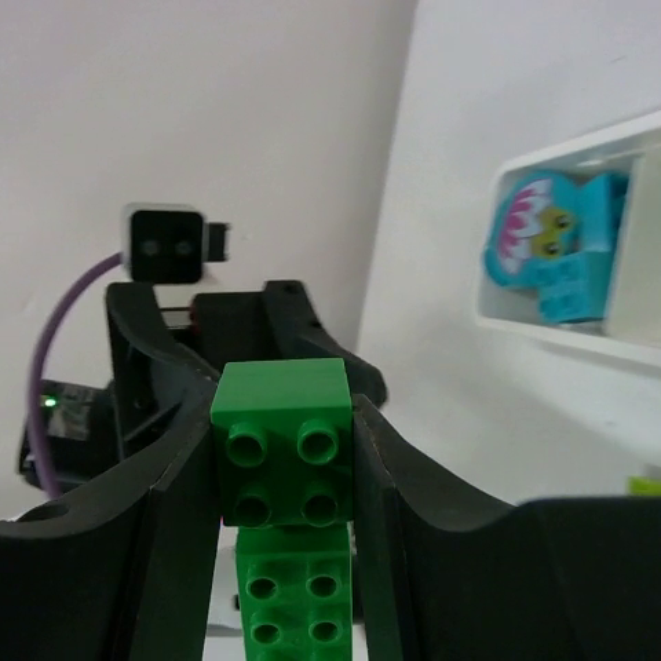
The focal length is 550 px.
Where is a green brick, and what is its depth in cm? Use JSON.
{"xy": [280, 412], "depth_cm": 12.2}
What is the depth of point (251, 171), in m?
0.734
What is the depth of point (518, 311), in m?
0.323
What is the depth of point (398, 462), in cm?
9.5
